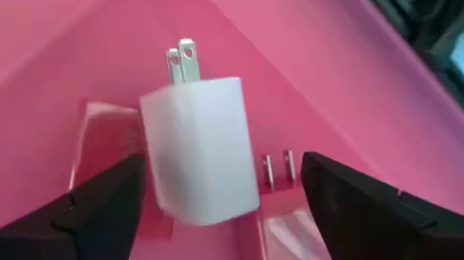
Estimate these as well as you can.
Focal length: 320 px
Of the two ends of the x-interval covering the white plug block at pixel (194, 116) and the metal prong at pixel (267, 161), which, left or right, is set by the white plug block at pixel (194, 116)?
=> left
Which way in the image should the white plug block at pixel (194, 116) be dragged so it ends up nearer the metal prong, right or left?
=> right
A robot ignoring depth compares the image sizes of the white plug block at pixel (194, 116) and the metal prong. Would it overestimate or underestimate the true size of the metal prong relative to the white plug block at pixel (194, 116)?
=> underestimate
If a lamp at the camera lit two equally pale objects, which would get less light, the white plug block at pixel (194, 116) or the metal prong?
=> the metal prong
